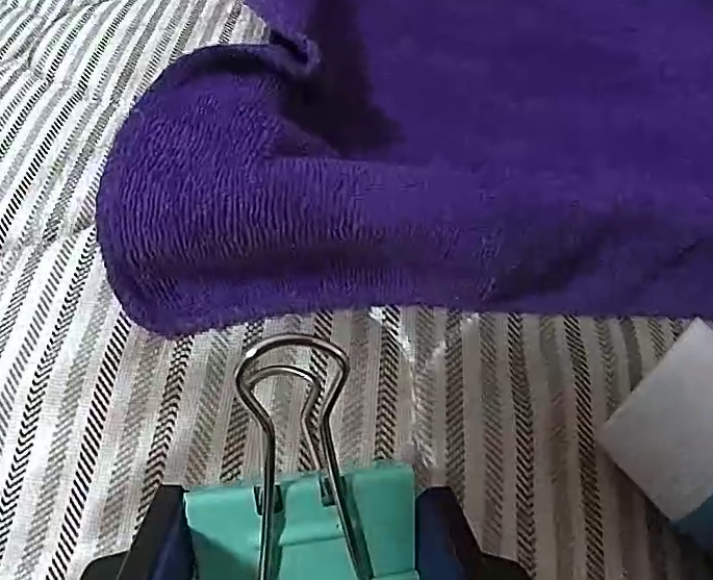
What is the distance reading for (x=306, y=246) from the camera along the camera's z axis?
0.125 meters

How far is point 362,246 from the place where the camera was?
127mm

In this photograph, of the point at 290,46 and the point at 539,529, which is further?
the point at 290,46

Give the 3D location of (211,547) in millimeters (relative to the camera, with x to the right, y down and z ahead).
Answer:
(-25, 46, 105)

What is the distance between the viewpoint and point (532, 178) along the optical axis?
0.131 metres

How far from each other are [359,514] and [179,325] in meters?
0.063

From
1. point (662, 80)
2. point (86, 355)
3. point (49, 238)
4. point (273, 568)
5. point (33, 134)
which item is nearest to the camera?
point (273, 568)

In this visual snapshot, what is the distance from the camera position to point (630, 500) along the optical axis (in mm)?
128

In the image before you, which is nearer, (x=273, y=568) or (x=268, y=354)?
(x=273, y=568)

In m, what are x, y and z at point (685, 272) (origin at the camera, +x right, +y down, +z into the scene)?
(0.081, -0.006, 0.142)

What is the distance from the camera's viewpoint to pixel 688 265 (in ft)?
0.457

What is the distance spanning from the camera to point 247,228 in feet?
0.398

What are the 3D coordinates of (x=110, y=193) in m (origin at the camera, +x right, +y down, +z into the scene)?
(-0.049, -0.020, 0.120)

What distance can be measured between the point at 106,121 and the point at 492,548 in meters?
0.171

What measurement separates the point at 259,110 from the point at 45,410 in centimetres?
8.2

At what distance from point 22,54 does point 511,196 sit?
207 mm

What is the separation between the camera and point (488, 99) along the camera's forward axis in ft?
0.667

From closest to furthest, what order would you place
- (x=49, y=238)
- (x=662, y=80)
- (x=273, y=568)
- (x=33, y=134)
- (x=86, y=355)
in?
(x=273, y=568), (x=86, y=355), (x=49, y=238), (x=33, y=134), (x=662, y=80)

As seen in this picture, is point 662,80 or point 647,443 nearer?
point 647,443

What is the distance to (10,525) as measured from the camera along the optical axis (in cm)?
11.4

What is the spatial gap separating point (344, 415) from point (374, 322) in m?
0.026

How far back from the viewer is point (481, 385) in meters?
0.143

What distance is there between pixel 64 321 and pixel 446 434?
95 mm
